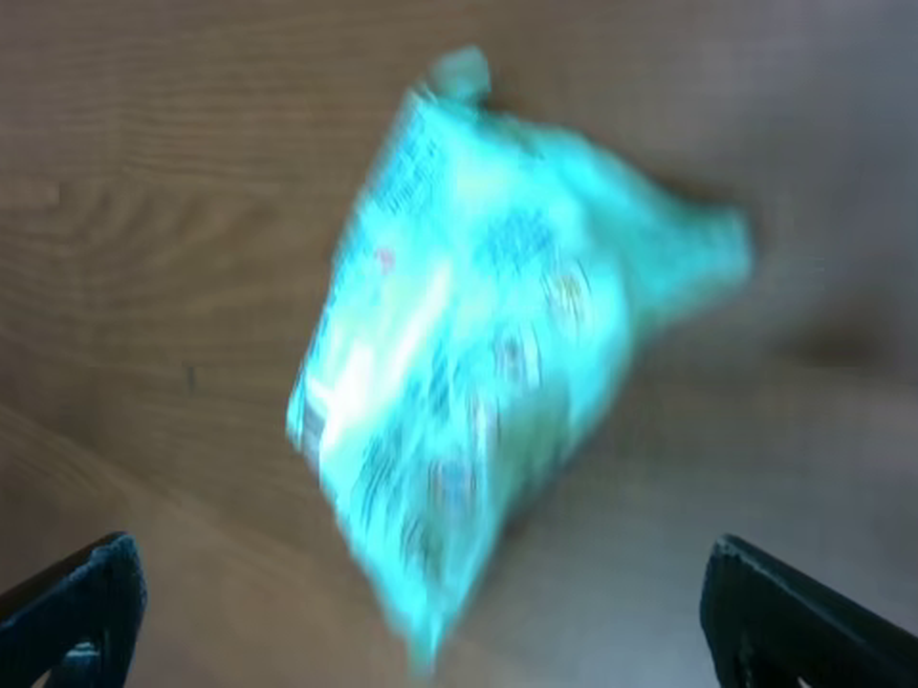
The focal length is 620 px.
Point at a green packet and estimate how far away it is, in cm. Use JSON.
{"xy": [523, 258], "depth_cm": 13.1}
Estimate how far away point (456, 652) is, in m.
0.188
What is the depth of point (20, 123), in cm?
29.3
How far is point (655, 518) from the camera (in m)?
0.150
